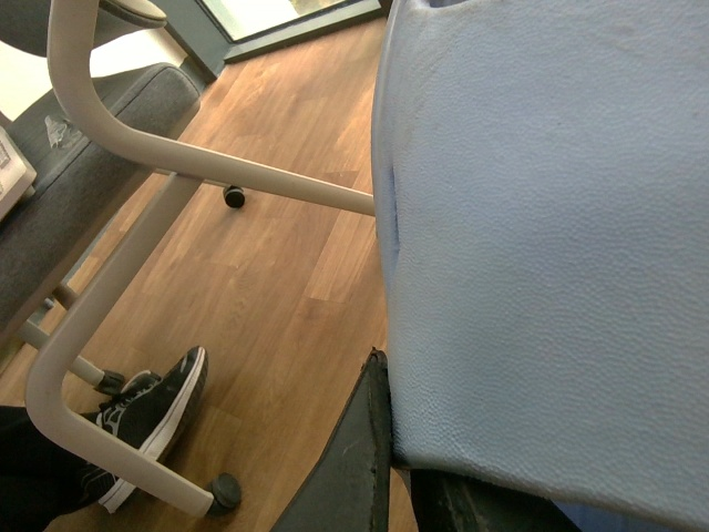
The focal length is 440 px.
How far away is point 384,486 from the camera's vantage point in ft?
0.20

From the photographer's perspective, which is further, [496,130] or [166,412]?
[166,412]

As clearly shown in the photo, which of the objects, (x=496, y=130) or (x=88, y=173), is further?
(x=88, y=173)

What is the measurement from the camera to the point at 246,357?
816 mm

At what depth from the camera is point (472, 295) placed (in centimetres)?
6.5

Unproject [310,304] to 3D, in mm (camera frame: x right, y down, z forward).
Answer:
(-78, 59, 802)

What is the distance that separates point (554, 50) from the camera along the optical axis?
63mm

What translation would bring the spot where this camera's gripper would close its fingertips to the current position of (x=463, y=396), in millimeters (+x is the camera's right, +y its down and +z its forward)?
(7, -3, -37)

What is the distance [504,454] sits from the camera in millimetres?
61

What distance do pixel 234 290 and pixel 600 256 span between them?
0.92m

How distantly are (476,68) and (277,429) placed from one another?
699 mm

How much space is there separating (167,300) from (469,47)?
1061 millimetres

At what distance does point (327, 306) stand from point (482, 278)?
0.72 m

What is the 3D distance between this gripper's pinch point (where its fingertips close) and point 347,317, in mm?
642

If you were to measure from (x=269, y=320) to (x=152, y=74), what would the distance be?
0.49 m

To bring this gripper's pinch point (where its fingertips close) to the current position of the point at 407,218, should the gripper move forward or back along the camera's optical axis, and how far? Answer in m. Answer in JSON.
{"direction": "back", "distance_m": 0.025}

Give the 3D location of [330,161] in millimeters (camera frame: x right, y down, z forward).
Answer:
(-49, -235, 942)

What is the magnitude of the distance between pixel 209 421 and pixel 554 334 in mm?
809

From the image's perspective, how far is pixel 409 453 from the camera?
6.9cm

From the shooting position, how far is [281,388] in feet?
2.41

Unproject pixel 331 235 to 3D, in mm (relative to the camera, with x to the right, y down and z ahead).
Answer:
(-42, -70, 865)

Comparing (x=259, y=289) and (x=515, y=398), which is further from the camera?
(x=259, y=289)

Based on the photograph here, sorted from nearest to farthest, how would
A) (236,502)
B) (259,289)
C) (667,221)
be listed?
(667,221)
(236,502)
(259,289)

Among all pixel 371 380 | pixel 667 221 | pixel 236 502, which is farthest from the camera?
pixel 236 502

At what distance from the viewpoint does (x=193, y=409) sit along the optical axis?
745 millimetres

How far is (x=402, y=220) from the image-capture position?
0.08 meters

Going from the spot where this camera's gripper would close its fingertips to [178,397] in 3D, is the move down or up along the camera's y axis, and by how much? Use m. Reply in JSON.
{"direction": "down", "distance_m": 0.187}
